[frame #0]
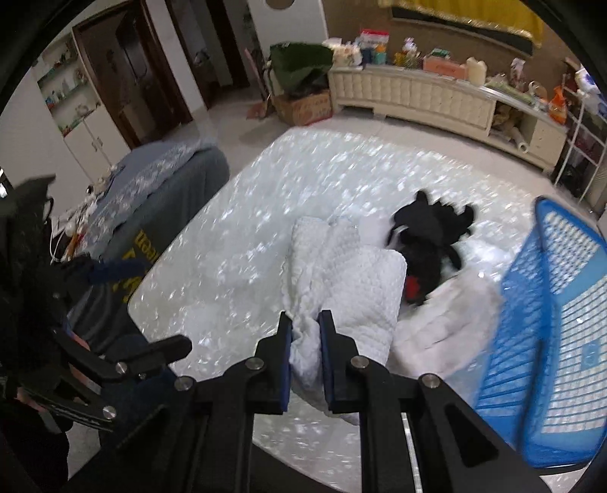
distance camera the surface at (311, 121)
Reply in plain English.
The surface at (311, 121) sits 142 centimetres from the camera.

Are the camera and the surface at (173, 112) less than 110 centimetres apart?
no

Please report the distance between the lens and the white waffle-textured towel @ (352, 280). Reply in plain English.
The white waffle-textured towel @ (352, 280) lies at roughly 13 centimetres from the camera.

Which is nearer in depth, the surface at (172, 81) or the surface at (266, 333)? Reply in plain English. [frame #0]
Out of the surface at (172, 81) and the surface at (266, 333), closest to the camera is the surface at (266, 333).

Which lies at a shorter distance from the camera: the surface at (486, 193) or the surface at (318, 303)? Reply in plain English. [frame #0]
Looking at the surface at (486, 193) and the surface at (318, 303), what sits nearer the lens is the surface at (318, 303).

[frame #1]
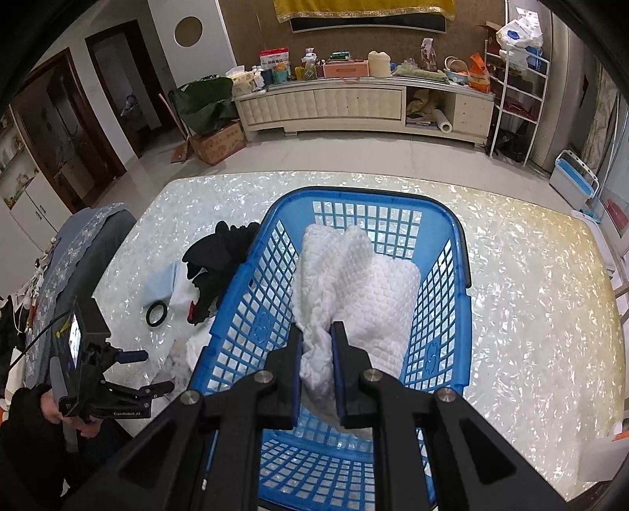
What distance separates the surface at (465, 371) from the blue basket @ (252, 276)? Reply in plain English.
A string stretched from the surface at (465, 371) to the blue basket @ (252, 276) would measure 17 centimetres.

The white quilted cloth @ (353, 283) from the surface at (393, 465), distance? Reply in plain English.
The distance of the white quilted cloth @ (353, 283) from the surface at (393, 465) is about 10 centimetres.

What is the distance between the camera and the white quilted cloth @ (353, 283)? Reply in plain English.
The camera depth at the white quilted cloth @ (353, 283) is 14 centimetres.

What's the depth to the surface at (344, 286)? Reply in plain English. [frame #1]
From where the picture was taken, the surface at (344, 286) is about 13 centimetres away.

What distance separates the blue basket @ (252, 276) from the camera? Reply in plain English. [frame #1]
Along the camera's viewing axis, the blue basket @ (252, 276) is 20 centimetres out.

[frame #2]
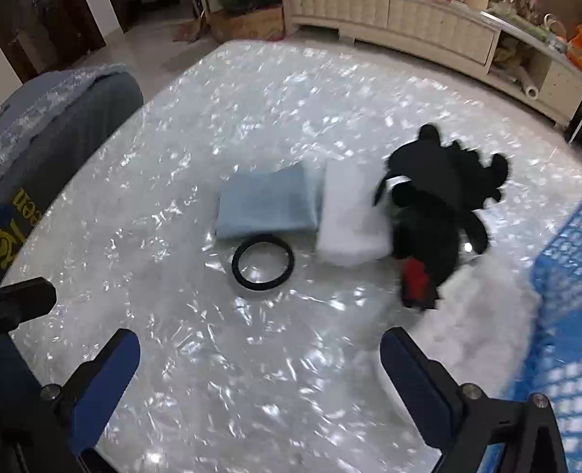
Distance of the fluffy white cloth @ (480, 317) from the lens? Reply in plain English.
The z-distance from the camera to the fluffy white cloth @ (480, 317) is 17 centimetres.

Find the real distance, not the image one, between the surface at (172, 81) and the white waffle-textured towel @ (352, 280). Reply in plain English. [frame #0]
A straight line from the surface at (172, 81) to the white waffle-textured towel @ (352, 280) would be 301 centimetres long.

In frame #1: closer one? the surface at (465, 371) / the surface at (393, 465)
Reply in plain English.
Comparing the surface at (465, 371) and the surface at (393, 465), the smaller distance from the camera belongs to the surface at (393, 465).

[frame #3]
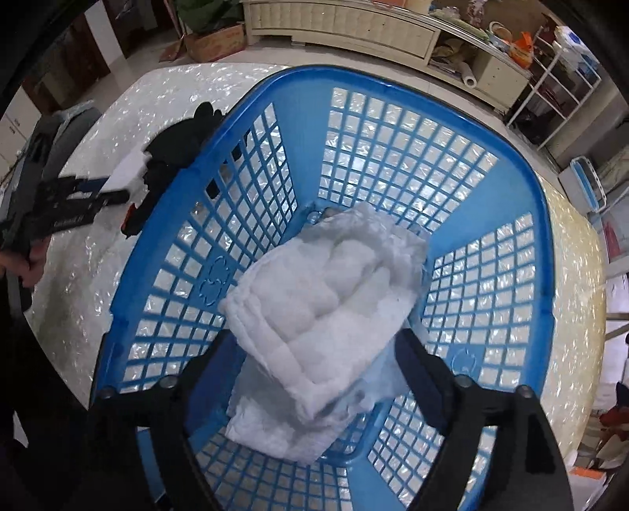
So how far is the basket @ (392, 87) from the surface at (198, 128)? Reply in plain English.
Measured in 3D, the distance from the basket @ (392, 87) to the surface at (198, 128) is 18 centimetres.

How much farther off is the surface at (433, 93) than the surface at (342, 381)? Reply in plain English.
The distance from the camera to the surface at (433, 93) exceeds that to the surface at (342, 381) by 81 centimetres.

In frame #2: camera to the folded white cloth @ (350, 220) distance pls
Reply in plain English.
The estimated depth of the folded white cloth @ (350, 220) from the camera is 21 centimetres.

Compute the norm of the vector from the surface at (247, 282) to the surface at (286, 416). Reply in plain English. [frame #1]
The surface at (247, 282) and the surface at (286, 416) sit about 14 centimetres from each other.

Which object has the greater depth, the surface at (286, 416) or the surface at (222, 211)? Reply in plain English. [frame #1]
Comparing how far the surface at (286, 416) and the surface at (222, 211) are from the camera, the farther is the surface at (222, 211).

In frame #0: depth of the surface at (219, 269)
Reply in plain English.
The camera is separated from the surface at (219, 269) by 33 centimetres.

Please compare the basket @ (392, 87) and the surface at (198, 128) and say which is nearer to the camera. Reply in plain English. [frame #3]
Between the basket @ (392, 87) and the surface at (198, 128), the one more in the foreground is the basket @ (392, 87).

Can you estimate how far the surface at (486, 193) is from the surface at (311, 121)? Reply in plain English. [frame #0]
Measured point to point, the surface at (311, 121) and the surface at (486, 193) are 140 centimetres apart.

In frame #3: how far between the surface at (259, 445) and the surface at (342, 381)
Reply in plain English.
The surface at (259, 445) and the surface at (342, 381) sit about 7 centimetres from each other.

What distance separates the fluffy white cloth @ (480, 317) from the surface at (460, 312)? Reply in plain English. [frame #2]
A straight line from the fluffy white cloth @ (480, 317) to the surface at (460, 312) would be 2 centimetres long.

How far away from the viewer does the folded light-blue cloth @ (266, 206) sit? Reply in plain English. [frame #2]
Looking through the camera, the folded light-blue cloth @ (266, 206) is about 23 centimetres away.

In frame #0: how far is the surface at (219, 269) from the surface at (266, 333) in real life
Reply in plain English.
The distance from the surface at (266, 333) to the surface at (219, 269) is 13 centimetres.

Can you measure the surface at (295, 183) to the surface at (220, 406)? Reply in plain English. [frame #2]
The real-world distance between the surface at (295, 183) and the surface at (220, 406) is approximately 18 centimetres.

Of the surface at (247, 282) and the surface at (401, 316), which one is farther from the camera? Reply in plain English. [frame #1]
Of the surface at (401, 316) and the surface at (247, 282), the one with the larger depth is the surface at (247, 282).

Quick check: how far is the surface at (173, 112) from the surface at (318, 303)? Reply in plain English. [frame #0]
The distance separating the surface at (173, 112) and the surface at (318, 303) is roughly 326 centimetres.

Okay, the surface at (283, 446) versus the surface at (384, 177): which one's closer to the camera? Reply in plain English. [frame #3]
In the comparison between the surface at (283, 446) and the surface at (384, 177), the closer to the camera is the surface at (283, 446).

